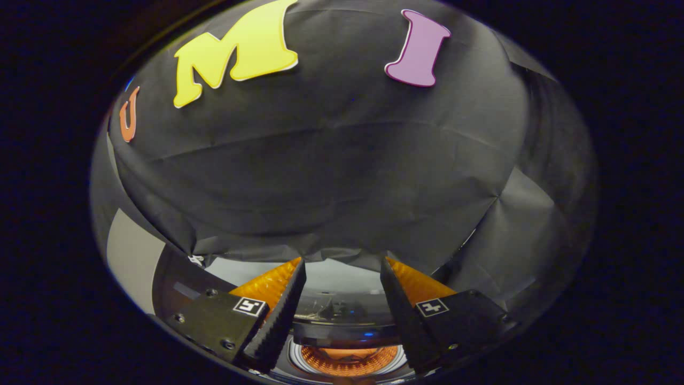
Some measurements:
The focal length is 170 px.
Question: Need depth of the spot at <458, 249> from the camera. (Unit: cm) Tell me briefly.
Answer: In camera coordinates, the spot at <458, 249> has a depth of 52.3 cm.

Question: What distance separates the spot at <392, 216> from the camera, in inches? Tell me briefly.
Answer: In this image, the depth of the spot at <392, 216> is roughly 22.7 in.

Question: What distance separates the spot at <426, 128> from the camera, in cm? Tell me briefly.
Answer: From where the picture was taken, the spot at <426, 128> is about 38.4 cm away.

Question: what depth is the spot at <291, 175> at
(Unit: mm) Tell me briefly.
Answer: The spot at <291, 175> has a depth from the camera of 464 mm.

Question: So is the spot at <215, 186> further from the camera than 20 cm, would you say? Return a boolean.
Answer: true

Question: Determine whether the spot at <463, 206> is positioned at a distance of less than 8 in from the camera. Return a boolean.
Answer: false

